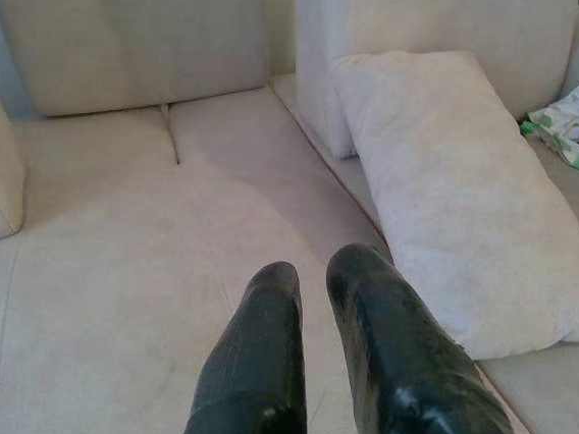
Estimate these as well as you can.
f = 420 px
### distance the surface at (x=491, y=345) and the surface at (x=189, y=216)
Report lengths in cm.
The distance is about 49.2cm.

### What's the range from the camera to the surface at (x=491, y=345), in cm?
Looks like 47.4cm.

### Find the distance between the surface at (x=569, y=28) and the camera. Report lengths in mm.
I'd estimate 906mm.

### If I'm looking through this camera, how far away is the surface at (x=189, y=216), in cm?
Looks like 70.9cm.

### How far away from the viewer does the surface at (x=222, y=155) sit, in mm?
Somewhere near 870mm.

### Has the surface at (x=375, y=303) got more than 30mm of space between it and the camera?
Yes.

